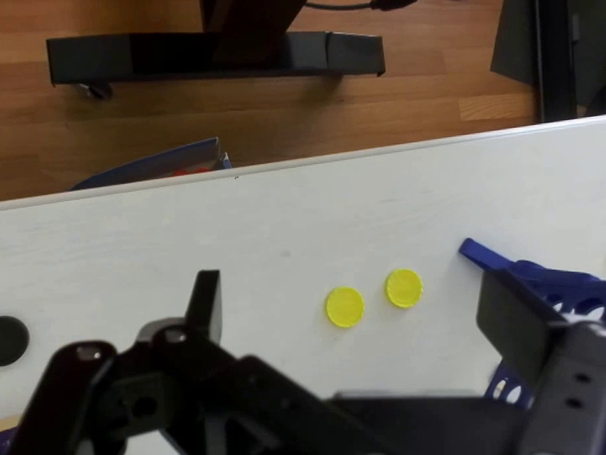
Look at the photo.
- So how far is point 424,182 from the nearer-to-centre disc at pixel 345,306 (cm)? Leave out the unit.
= 12.5
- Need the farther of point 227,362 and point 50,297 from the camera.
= point 50,297
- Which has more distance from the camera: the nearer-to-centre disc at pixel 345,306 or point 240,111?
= point 240,111
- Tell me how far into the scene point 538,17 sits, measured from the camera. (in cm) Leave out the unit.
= 127.8
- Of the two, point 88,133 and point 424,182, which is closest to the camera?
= point 424,182
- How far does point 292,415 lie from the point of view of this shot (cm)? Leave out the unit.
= 8.3
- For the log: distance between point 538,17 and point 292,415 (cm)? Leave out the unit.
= 144.8
